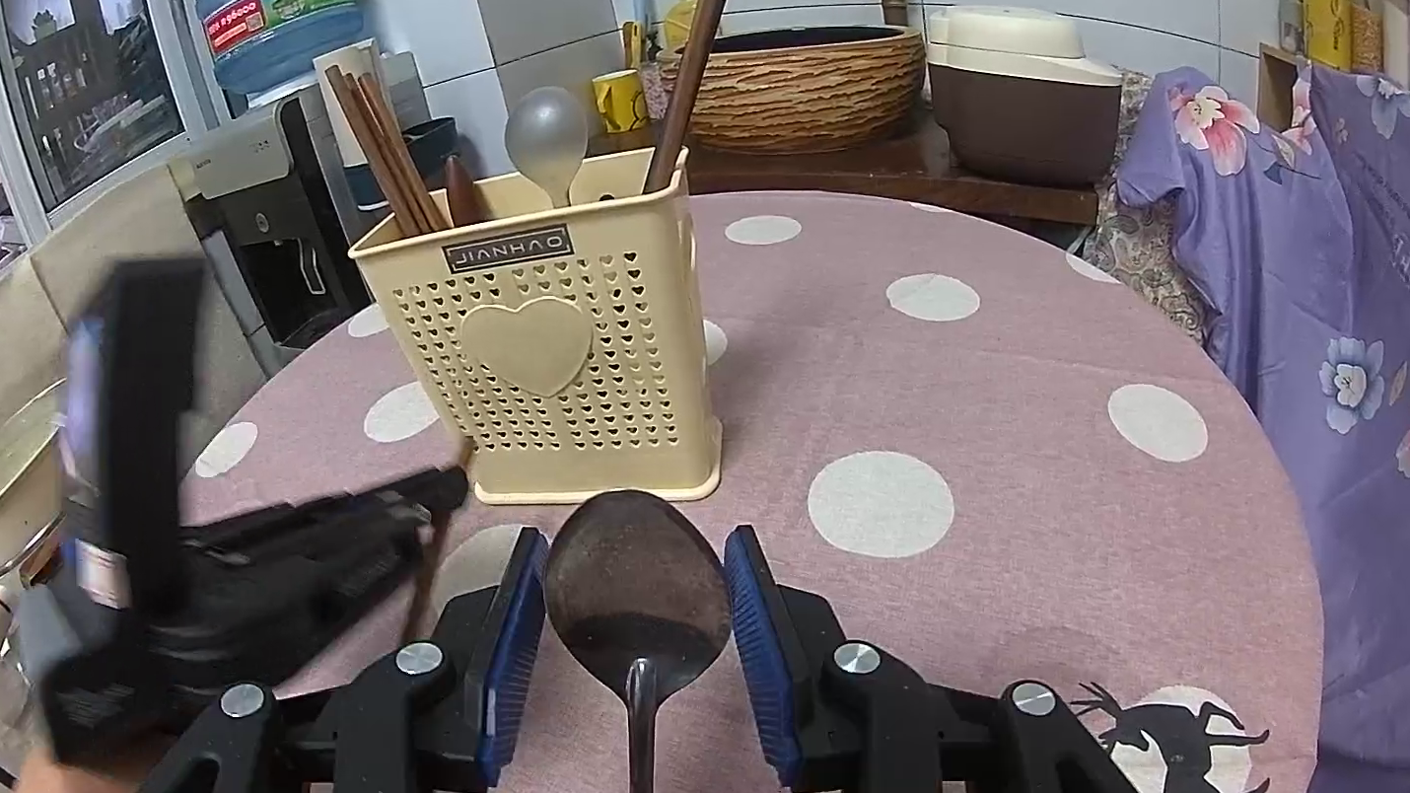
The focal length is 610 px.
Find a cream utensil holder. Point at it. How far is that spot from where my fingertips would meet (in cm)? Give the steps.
Where the fingertips would meet: pixel (641, 557), depth ≈ 12.9 cm
Cream utensil holder: pixel (549, 334), depth ≈ 24.3 cm
Ahead = object depth − fingertip depth = 24.3 − 12.9 = 11.4 cm
Right of the fingertips ≈ -3.6 cm
Down from the fingertips ≈ -5.9 cm
Total distance = √(ahead² + right² + down²) = √(11.4² + (-3.6)² + (-5.9)²) = 13.3 cm
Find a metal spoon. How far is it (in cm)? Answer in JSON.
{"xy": [637, 592], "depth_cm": 10.4}
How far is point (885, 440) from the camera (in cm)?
29.6
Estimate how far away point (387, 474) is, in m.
0.356
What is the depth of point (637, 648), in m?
0.102
